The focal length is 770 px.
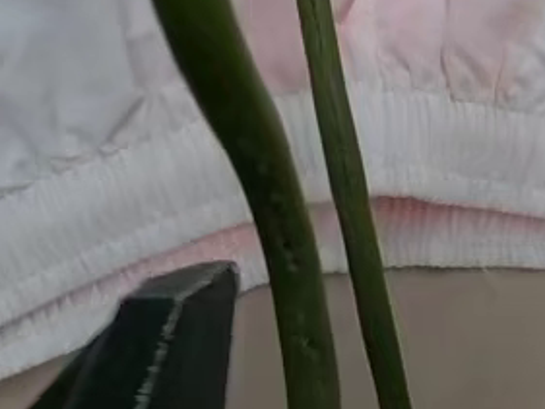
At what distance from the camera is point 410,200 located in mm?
170

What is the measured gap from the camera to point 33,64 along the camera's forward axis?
155mm

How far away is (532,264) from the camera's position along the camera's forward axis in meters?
0.180

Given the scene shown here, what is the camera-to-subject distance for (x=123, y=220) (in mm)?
154

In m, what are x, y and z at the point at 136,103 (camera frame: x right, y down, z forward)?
(-0.026, -0.020, 0.155)

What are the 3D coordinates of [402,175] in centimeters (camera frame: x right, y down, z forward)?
(2.7, -0.6, 16.0)

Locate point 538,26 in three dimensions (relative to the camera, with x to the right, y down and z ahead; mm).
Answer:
(59, -40, 165)

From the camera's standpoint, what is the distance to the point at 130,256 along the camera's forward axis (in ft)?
0.507

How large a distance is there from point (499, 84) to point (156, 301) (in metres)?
0.112

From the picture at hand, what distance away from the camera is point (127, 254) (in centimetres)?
15.5

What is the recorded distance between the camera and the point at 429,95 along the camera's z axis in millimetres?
161

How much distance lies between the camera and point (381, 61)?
0.526 feet

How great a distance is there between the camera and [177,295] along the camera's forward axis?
0.079m
